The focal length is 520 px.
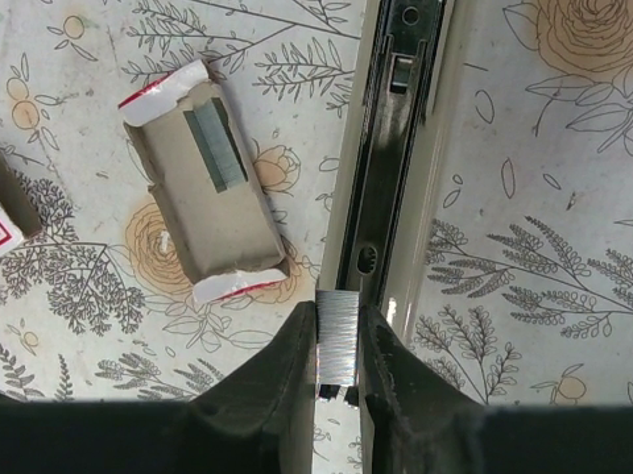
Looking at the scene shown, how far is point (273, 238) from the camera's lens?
194mm

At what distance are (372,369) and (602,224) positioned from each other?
4.39 inches

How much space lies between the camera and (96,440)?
0.107 ft

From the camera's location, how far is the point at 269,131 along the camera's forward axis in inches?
7.30

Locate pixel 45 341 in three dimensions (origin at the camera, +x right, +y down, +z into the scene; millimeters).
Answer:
(-124, 48, 240)

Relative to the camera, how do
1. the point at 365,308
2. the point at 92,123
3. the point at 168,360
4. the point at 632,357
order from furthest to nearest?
the point at 168,360, the point at 92,123, the point at 632,357, the point at 365,308

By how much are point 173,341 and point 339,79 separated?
0.128 m

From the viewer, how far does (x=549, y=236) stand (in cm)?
16.9

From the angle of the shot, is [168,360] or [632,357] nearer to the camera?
[632,357]

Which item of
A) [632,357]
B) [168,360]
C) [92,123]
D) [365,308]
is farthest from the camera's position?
[168,360]

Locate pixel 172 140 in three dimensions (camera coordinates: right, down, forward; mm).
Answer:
(-53, -36, 195)

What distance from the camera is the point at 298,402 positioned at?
3.25 inches

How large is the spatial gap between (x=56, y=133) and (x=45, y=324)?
0.288 feet

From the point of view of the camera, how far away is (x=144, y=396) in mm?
233

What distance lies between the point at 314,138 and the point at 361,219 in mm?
45

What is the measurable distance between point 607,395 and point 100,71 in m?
0.220

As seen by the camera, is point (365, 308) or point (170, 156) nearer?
point (365, 308)

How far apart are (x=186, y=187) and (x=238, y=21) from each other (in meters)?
0.062

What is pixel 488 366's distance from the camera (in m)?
0.186

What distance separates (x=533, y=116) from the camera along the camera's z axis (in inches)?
6.33

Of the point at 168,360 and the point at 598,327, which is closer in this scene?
the point at 598,327

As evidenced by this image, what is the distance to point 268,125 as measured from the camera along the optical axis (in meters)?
0.185

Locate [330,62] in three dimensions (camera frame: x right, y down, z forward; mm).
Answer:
(5, -58, 173)
